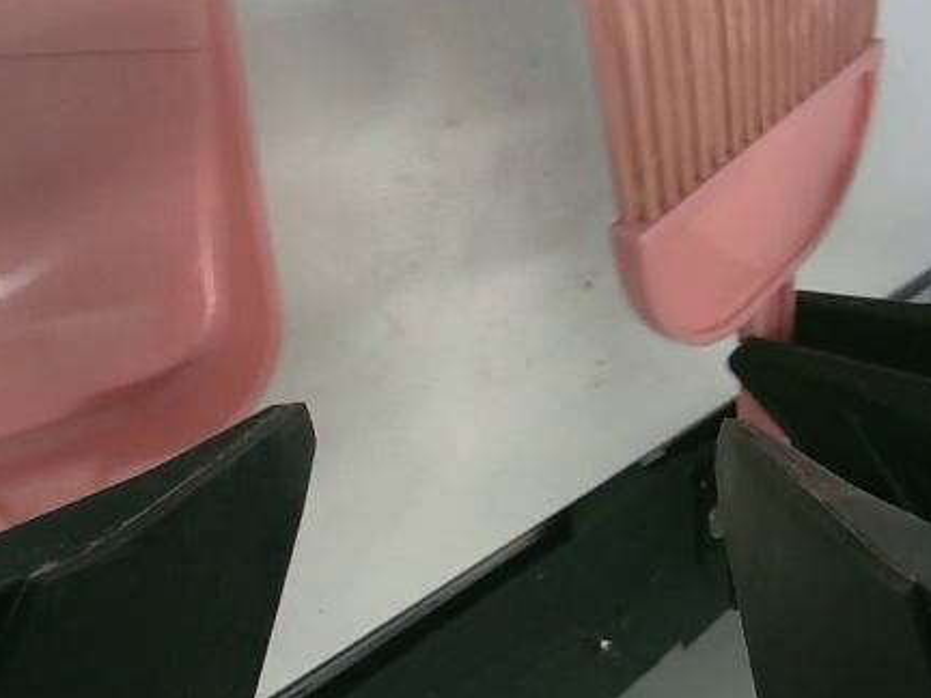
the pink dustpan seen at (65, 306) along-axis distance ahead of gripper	2.8 in
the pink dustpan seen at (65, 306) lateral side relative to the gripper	left
